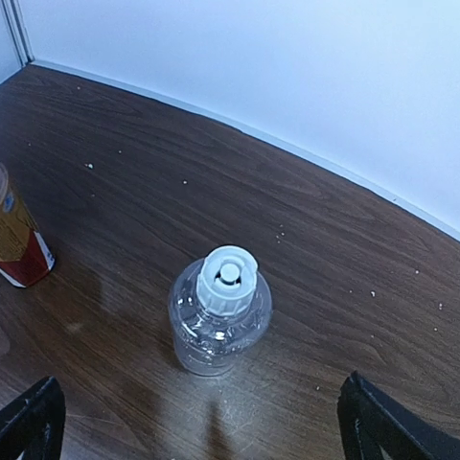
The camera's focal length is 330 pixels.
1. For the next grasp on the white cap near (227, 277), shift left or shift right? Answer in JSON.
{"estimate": "right"}
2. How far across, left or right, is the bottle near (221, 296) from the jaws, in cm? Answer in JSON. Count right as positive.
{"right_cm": 1.1}
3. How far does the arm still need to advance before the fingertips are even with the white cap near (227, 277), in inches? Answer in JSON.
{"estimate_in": 3.0}
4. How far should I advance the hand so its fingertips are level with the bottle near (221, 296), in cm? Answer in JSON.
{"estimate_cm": 7.3}
